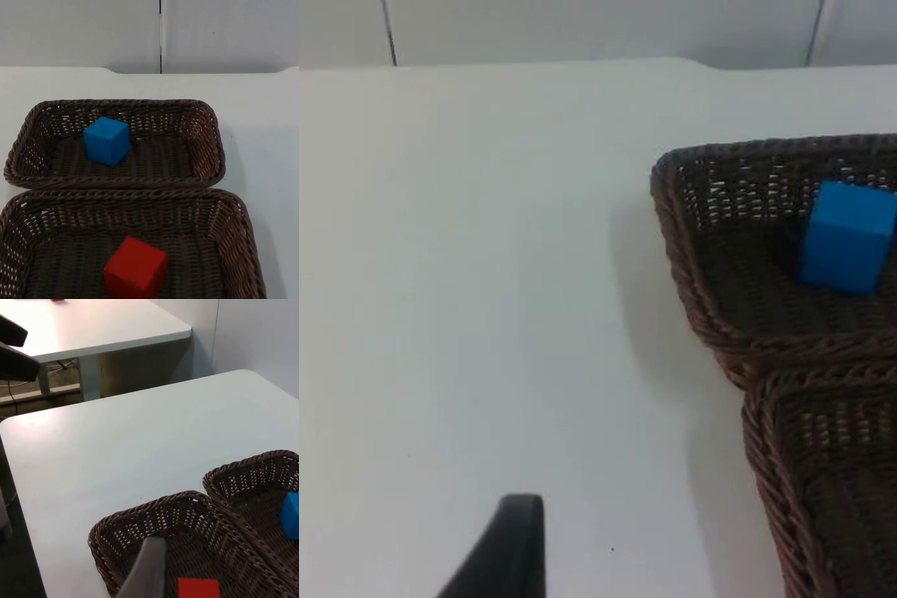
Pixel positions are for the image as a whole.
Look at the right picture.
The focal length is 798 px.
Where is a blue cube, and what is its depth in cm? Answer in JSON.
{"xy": [849, 235], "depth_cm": 50.2}
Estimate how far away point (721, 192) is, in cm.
56.3
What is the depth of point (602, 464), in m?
0.46
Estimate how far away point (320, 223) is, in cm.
60.3
